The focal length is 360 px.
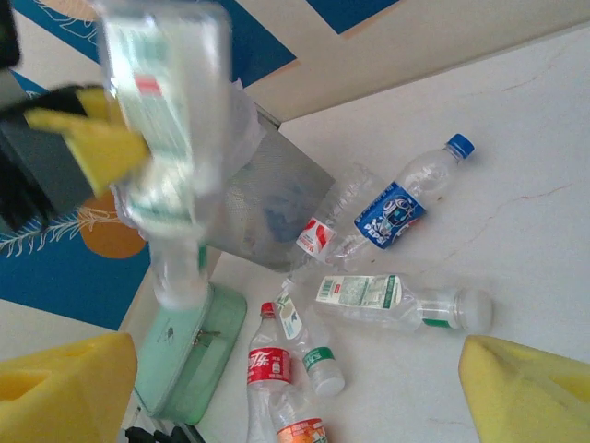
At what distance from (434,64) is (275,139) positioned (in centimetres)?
31.7

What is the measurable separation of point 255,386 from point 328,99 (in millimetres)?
614

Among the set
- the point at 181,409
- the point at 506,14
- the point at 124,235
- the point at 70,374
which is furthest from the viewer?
the point at 124,235

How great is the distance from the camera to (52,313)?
74.3cm

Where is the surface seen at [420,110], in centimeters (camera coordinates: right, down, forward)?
(20.5, -17.9, 58.0)

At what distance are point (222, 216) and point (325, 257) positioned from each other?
15.9cm

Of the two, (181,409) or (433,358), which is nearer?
(433,358)

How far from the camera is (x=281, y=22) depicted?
660 millimetres

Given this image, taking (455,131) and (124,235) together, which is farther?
(124,235)

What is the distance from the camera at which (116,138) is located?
192 millimetres

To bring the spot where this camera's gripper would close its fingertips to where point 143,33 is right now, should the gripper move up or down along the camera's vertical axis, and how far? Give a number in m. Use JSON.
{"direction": "up", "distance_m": 0.126}

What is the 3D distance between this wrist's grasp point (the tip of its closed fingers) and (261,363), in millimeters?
448

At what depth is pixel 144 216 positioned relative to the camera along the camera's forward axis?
0.221 metres

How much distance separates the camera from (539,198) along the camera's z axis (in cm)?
37.7

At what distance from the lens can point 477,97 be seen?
1.642ft

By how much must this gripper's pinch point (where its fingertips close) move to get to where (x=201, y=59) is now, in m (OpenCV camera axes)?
(-0.048, -0.115, 0.087)

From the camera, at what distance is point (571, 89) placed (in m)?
0.405

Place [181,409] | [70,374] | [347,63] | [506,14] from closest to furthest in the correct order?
[70,374]
[506,14]
[181,409]
[347,63]

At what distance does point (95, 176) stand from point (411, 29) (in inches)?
21.65

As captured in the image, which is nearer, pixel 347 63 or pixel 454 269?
pixel 454 269

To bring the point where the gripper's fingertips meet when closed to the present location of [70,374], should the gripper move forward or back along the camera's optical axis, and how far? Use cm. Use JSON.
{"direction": "back", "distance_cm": 2.5}

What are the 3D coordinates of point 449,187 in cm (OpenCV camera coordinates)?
(20.2, -4.4, 46.7)

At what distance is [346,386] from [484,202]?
0.918 feet

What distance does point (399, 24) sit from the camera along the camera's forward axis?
0.566 m

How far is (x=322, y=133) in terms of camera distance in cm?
78.5

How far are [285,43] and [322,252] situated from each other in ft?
1.444

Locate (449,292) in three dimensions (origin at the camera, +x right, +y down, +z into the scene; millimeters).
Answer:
(159, 72, 367)
